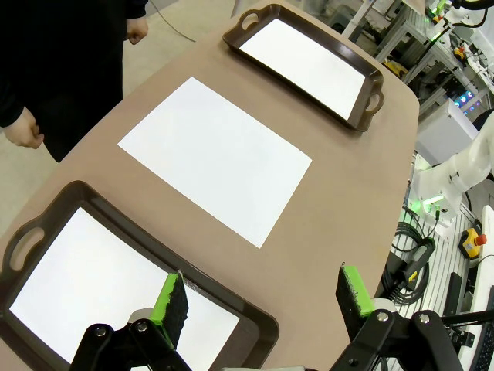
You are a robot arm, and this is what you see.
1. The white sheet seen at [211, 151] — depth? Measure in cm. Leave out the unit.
48.4
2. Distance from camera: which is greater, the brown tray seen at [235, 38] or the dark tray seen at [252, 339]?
brown tray
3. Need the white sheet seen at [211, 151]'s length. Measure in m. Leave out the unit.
0.296
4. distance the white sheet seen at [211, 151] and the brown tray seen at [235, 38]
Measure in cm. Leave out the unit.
31.9
